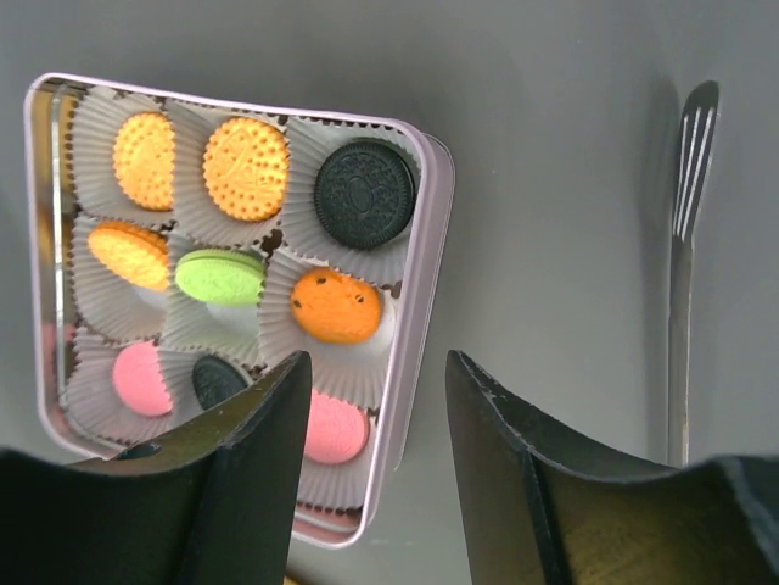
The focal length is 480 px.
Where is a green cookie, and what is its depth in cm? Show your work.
Position in the image: (220, 277)
Endpoints: (176, 272), (262, 281)
Apparent span = sqrt((262 - 176)**2 + (281 - 272)**2) = 86 px
True span ~ 4.1 cm
Depth = focal length * true span / apparent span = 480 * 4.1 / 86 = 22.9 cm
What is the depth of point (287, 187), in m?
0.206
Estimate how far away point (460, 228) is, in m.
0.218
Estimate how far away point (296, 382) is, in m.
0.120
